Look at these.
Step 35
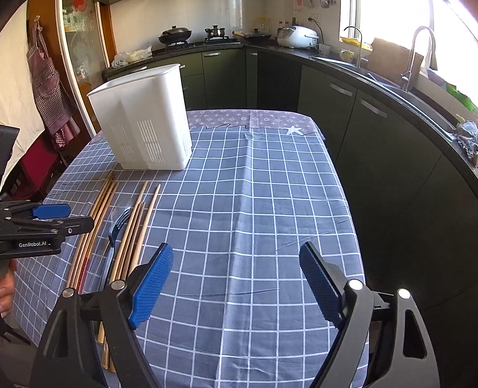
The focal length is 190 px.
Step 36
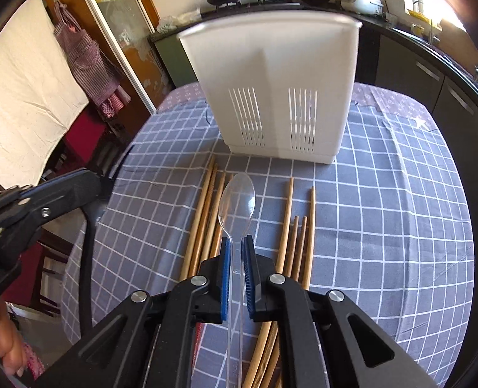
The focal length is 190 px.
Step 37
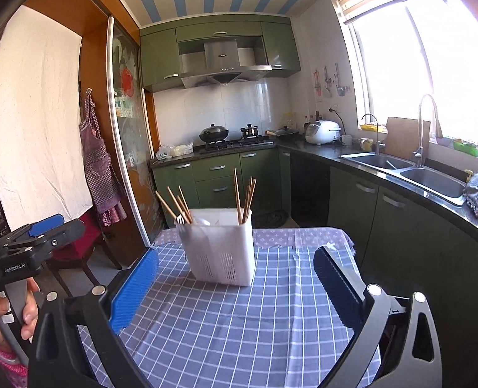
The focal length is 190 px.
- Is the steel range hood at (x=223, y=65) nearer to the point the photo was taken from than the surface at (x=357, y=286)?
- No.
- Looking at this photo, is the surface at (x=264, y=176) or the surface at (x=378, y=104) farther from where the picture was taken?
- The surface at (x=264, y=176).
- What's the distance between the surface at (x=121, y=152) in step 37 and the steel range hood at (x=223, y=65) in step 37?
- 142.7 centimetres.
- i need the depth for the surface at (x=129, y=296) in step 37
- 7.1 centimetres.
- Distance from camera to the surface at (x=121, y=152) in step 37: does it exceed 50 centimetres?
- Yes.
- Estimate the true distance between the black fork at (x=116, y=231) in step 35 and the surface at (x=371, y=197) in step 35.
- 83.4 centimetres.
